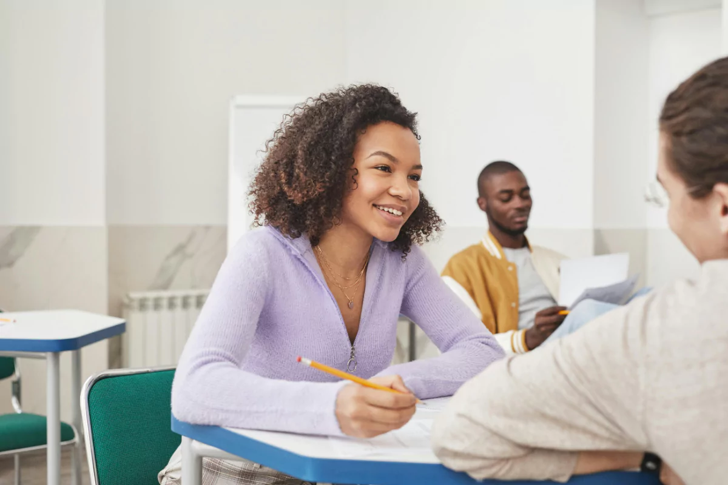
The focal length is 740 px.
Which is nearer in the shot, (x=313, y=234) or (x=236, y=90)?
(x=313, y=234)

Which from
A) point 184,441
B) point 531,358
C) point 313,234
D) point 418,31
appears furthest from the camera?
point 418,31

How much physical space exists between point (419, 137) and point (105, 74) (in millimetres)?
3201

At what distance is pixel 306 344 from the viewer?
1.53m

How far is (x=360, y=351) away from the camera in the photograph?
1.59 metres

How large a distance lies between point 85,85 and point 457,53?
2.23 meters

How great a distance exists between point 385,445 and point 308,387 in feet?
0.52

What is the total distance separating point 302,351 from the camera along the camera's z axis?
1534 millimetres

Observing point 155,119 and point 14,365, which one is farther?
point 155,119

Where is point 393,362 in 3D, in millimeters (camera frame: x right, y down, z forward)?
(190, 777, 4770)

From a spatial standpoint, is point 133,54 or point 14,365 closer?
point 14,365

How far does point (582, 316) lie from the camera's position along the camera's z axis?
7.67ft

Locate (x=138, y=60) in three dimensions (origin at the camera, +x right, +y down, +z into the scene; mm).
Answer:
(-1434, -1160, 4707)

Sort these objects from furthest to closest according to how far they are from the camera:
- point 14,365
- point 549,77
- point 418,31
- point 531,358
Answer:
point 418,31, point 549,77, point 14,365, point 531,358

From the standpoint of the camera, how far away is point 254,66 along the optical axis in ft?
16.8

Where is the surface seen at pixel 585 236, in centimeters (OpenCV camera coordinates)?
(119, -3, 396)

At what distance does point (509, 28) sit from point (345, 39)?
4.89 ft

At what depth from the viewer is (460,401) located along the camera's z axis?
0.95m

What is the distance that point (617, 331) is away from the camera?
850mm

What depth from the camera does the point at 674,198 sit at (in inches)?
37.1

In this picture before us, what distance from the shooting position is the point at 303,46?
527 centimetres

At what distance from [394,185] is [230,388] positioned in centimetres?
61

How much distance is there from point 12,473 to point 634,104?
12.8ft
